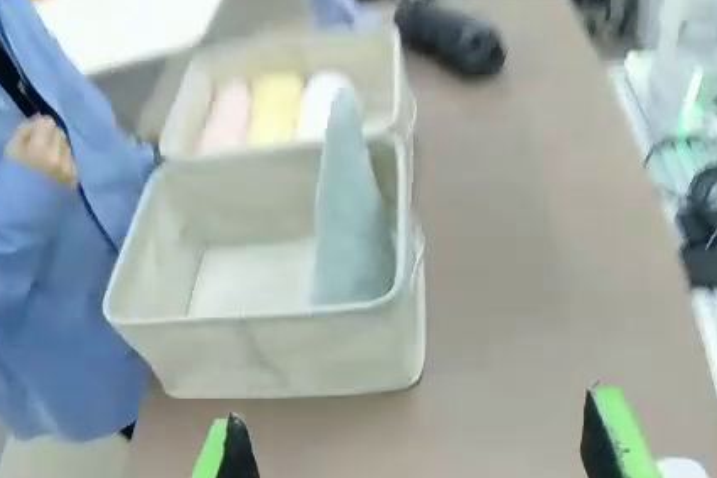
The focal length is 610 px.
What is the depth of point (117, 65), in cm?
122.5
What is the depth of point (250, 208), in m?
0.714
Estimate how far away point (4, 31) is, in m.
0.601
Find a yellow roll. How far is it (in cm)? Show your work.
Location: (277, 92)
Edges: (251, 107), (298, 112)
Size in the image = sqrt((298 - 251)^2 + (112 - 107)^2) = 47 px
Real size: about 6.4 cm
Distance from the camera = focal length * real size / size in the image = 610 * 6.4 / 47 = 83.1 cm
